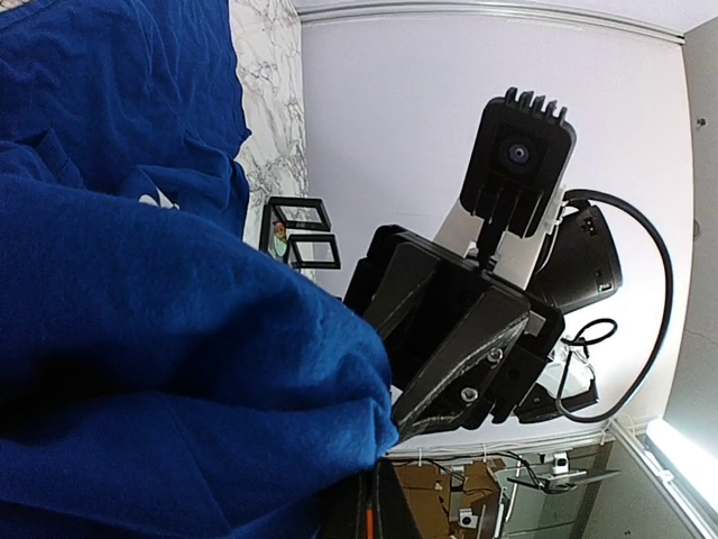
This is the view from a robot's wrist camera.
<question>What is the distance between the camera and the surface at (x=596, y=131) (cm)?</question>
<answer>Close to 69.0 cm.</answer>
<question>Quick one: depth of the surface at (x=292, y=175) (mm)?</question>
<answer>It's roughly 601 mm from the lens.</answer>
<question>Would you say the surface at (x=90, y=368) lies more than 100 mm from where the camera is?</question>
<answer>no</answer>
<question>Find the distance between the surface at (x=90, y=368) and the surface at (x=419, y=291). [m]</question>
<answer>It's about 0.120 m.</answer>
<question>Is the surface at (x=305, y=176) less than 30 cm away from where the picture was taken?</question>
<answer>no</answer>
